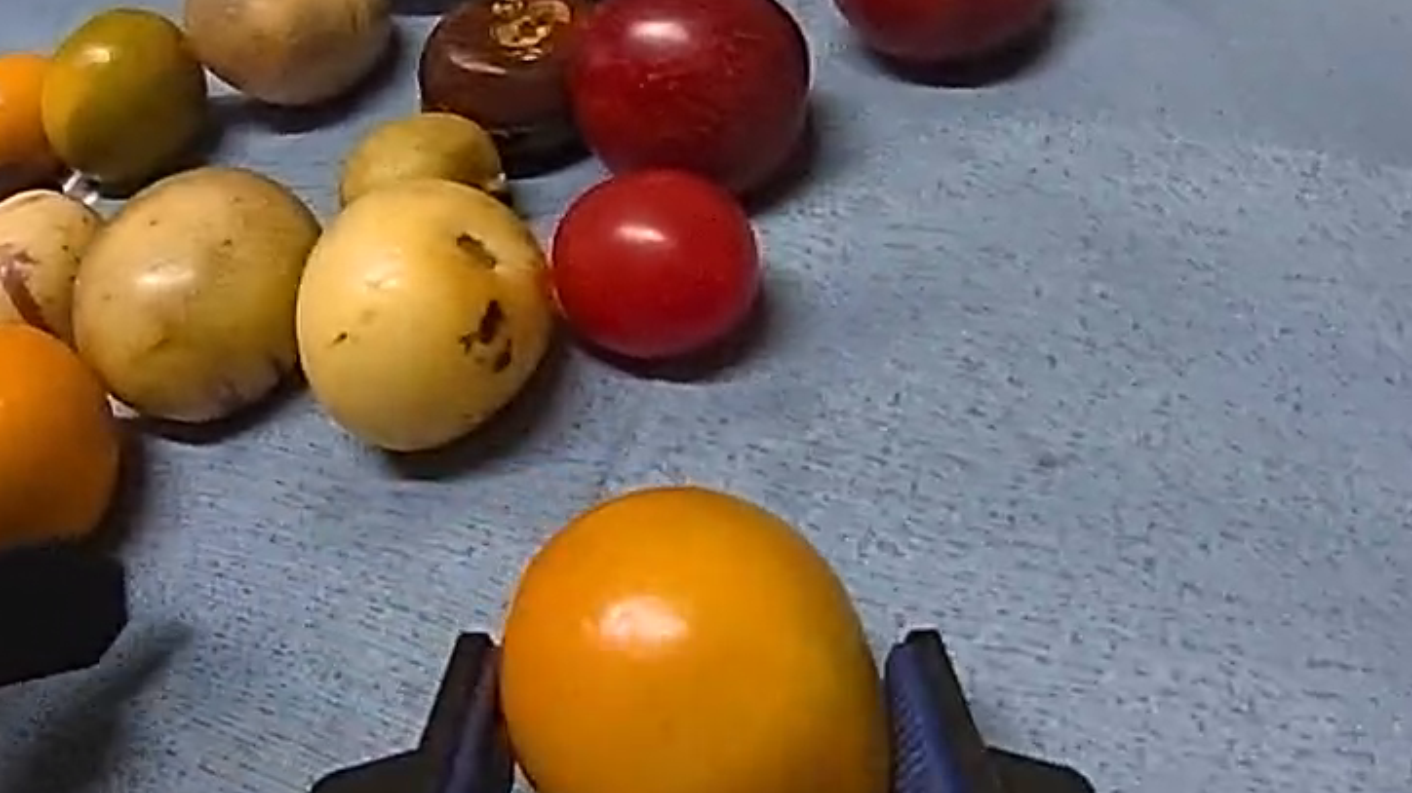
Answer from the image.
- Test: the small red tomato at 652,258 width greater than 1cm?
- yes
- How far away does the pale yellow fruit at 188,283 sit from the point where this was shot?
- about 16.9cm
